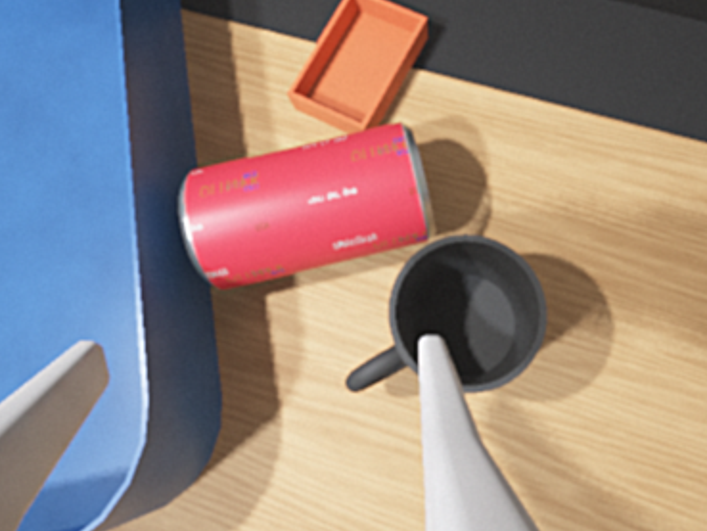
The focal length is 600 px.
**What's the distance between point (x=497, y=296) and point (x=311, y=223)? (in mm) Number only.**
113

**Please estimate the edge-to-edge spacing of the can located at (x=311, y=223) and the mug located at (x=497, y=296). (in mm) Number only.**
9

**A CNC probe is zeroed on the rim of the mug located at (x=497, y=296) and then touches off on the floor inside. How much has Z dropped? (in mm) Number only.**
59

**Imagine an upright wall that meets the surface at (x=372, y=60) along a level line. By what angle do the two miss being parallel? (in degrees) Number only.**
90

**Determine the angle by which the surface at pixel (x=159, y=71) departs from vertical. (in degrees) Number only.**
0

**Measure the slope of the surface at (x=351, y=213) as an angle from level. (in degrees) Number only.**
33

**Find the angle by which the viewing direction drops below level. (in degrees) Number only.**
76

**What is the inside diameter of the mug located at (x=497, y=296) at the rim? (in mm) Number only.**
66

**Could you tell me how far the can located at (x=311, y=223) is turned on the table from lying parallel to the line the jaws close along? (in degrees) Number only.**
12

